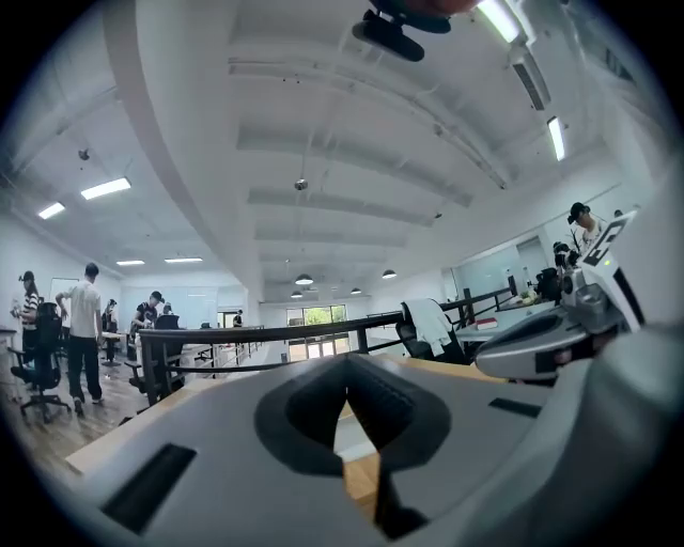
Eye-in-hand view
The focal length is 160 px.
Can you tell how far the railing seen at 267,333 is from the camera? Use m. 0.900 meters.
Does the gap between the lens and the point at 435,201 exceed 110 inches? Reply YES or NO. YES.
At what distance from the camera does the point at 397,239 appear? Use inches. 222.0 inches.
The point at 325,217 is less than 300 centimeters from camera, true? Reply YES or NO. NO.
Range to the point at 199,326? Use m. 3.532 meters.
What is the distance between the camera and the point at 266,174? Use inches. 103.5 inches.
